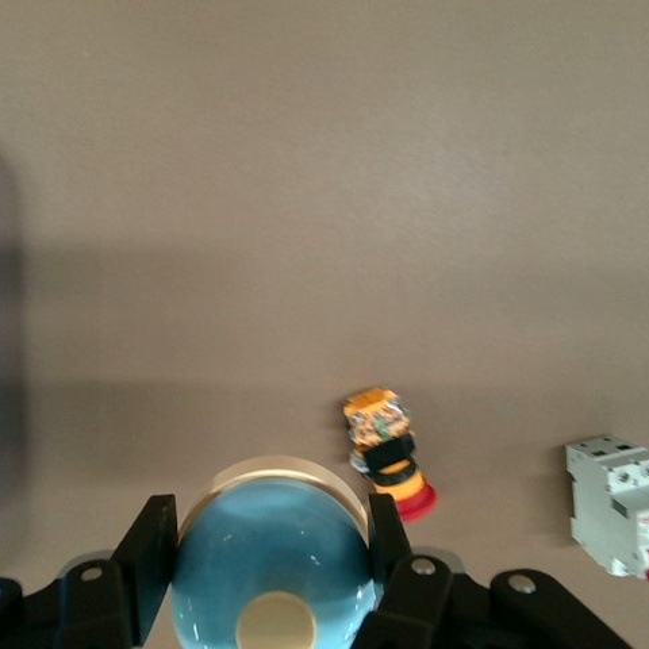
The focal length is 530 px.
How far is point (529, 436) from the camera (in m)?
0.350
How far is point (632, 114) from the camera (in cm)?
31.6
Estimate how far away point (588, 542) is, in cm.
35.1
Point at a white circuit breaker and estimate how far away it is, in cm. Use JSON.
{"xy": [633, 521], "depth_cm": 30.0}
